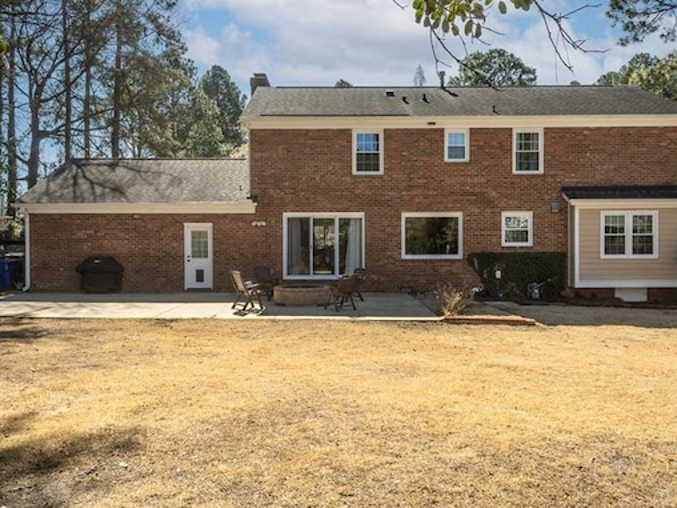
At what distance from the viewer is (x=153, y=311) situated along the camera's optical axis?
13.9 m

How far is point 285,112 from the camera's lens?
18.4 meters

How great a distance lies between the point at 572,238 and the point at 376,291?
625 centimetres

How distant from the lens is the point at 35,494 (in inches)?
153

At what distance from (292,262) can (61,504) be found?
14846 mm

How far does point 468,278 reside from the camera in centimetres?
1820

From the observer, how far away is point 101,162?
2186 centimetres

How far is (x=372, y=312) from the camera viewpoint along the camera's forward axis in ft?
45.4

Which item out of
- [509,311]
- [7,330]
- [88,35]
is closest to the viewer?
[7,330]

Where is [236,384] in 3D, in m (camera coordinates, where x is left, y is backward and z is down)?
(1.22, -6.89, 1.56)

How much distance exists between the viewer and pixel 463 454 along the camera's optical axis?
459cm

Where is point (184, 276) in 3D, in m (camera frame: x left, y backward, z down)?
(4.87, -18.25, 0.72)

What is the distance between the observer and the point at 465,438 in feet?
16.3

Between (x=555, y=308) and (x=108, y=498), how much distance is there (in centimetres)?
1345

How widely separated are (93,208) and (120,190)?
4.35ft

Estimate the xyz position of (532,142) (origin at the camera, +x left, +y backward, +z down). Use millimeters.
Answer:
(-6169, -18364, -3562)

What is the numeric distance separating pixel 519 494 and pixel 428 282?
47.7ft

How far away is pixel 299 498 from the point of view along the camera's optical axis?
3.82 metres

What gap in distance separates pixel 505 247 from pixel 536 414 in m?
13.1

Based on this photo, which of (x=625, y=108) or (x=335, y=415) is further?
(x=625, y=108)

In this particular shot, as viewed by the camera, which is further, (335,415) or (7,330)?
(7,330)

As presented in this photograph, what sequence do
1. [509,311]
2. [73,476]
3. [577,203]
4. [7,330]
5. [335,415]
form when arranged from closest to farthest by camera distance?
1. [73,476]
2. [335,415]
3. [7,330]
4. [509,311]
5. [577,203]

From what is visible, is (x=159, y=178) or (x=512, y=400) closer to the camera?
(x=512, y=400)
